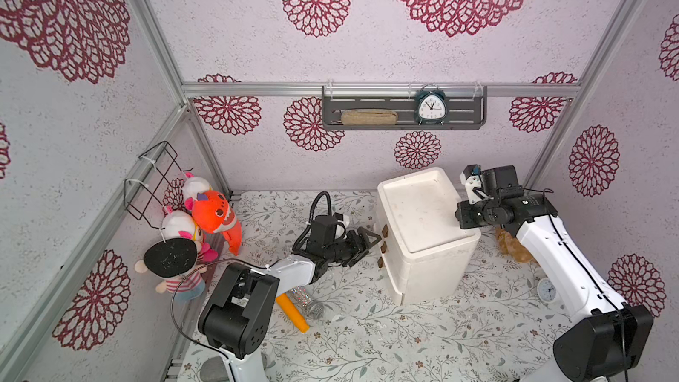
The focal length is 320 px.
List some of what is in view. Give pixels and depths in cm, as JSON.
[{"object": "orange microphone", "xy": [286, 304], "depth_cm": 92.0}, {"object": "white three-drawer cabinet", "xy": [429, 253], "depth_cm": 76.0}, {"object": "glitter silver microphone", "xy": [311, 310], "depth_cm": 88.6}, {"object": "grey oval sponge", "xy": [213, 370], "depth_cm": 79.7}, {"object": "green alarm clock", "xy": [431, 106], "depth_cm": 91.5}, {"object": "pink white plush doll", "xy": [181, 224], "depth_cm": 87.4}]
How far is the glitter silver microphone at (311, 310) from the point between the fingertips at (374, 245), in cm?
25.6
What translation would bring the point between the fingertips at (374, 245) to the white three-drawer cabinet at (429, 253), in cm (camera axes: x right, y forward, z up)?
12.6, -17.2, -0.7
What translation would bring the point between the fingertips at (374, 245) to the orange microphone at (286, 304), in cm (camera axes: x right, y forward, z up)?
-25.4, -1.2, -17.0
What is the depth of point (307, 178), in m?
1.24
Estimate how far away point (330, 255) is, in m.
0.81
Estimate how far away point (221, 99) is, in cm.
98.0
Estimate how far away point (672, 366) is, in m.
0.70
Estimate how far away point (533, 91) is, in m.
0.95
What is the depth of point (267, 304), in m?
0.51
